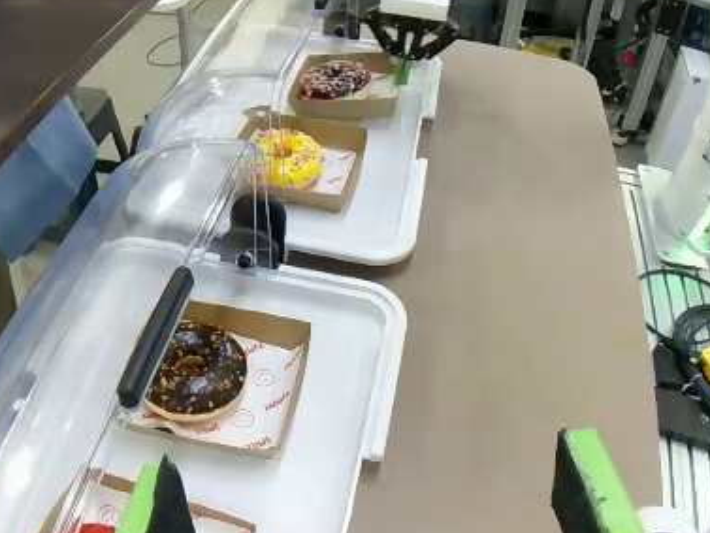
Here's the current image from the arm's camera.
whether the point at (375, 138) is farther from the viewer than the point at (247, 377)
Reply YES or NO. YES
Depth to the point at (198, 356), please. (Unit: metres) Around 0.589m
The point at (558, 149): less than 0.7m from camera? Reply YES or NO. NO
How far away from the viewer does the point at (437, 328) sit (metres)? Around 0.691m
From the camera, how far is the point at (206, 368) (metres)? Around 0.582m
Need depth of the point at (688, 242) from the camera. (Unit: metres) Around 1.221m
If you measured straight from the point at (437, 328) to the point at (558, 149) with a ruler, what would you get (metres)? Around 0.481m
